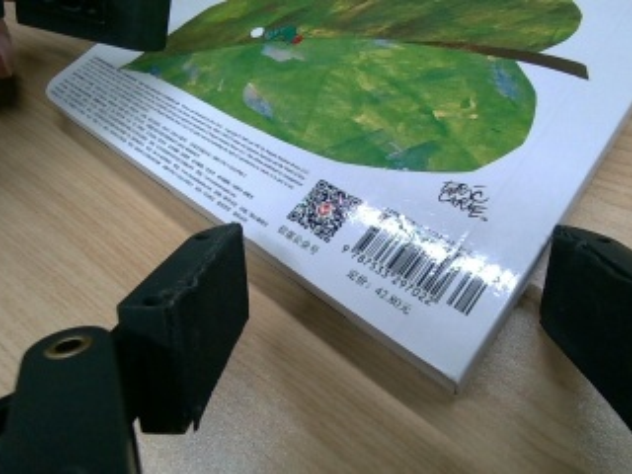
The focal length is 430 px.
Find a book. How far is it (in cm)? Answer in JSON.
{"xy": [386, 129], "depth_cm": 10.9}
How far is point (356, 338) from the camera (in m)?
0.107
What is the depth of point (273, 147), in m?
0.115
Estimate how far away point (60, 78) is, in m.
0.161
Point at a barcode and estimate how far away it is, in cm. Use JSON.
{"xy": [415, 255], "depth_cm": 9.2}
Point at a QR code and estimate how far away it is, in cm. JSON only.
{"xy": [326, 208], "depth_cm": 10.1}
